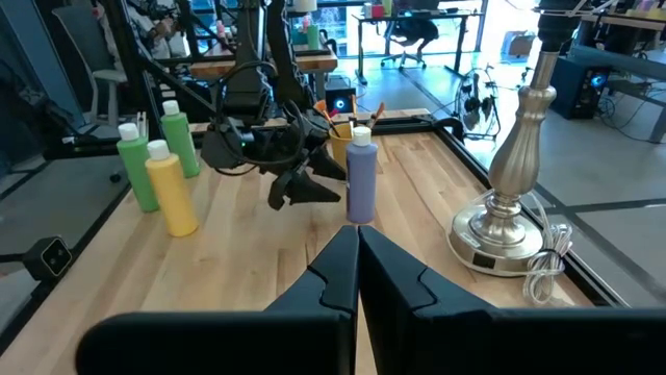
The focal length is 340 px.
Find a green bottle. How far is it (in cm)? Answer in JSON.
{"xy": [174, 119], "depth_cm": 66.9}
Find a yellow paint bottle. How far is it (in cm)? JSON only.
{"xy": [162, 165], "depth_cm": 49.8}
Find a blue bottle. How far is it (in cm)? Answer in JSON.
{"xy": [361, 149], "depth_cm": 48.7}
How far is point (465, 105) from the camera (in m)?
2.56
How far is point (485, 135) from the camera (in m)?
2.63
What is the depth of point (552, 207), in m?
1.96
